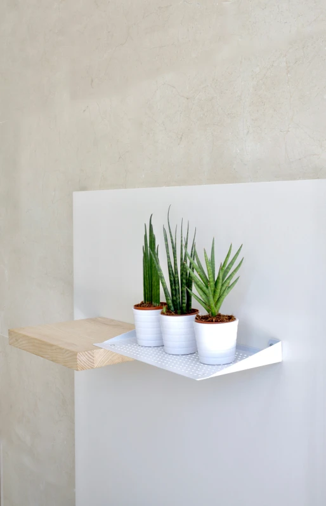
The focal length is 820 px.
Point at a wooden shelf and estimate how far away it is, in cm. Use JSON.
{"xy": [72, 342], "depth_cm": 173.6}
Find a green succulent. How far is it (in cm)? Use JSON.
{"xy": [176, 281], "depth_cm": 163.2}
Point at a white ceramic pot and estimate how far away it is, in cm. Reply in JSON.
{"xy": [216, 342], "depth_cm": 150.4}
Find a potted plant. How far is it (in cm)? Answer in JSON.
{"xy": [177, 297], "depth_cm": 162.3}
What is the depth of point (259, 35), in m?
1.630
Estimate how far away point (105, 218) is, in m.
1.972
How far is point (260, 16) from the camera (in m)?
1.627
